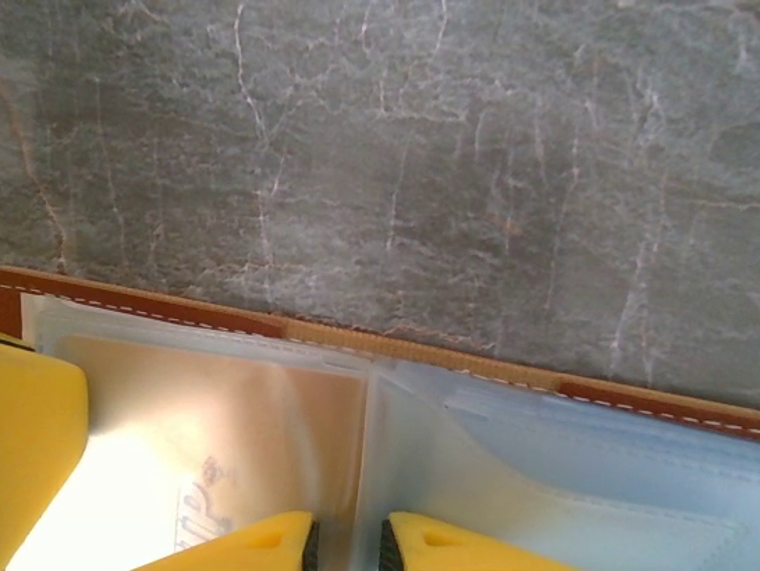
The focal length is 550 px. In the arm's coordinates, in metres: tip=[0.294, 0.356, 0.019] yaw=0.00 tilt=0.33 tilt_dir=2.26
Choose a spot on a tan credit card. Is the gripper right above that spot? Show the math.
Tan credit card: pixel (216, 432)
Going straight down, the gripper lands at: (355, 534)
Error right in the picture ≈ -0.024 m
Error up in the picture ≈ 0.017 m
Picture right, in the arm's axes = (cos(yaw), sin(yaw)) = (cos(0.00), sin(0.00)) = (1.000, 0.000)
Picture up, in the arm's axes = (-sin(yaw), cos(yaw)) = (0.000, 1.000)
Move = error right × picture right + error up × picture up = -0.024 × (1.000, 0.000) + 0.017 × (0.000, 1.000) = (-0.024, 0.017) m
Goal = tip + move = (0.294, 0.356) + (-0.024, 0.017) = (0.270, 0.373) m
Distance to move = √((-0.024)² + 0.017²) = 0.029 m
Lined up (within 0.02 m)? 0.029 ≥ 0.02, so no
